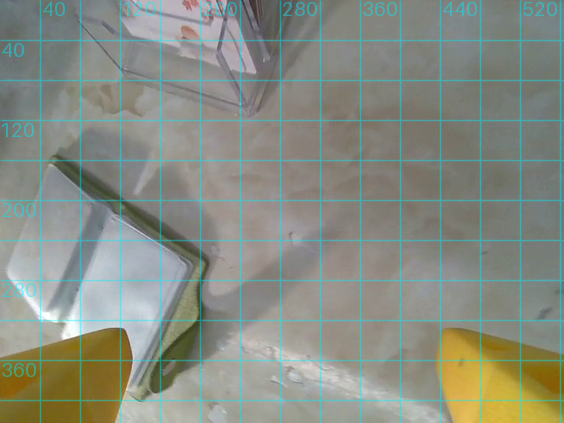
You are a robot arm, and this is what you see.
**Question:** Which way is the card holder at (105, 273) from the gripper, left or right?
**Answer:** Left

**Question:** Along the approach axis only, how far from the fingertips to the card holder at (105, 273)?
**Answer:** 12.2 cm

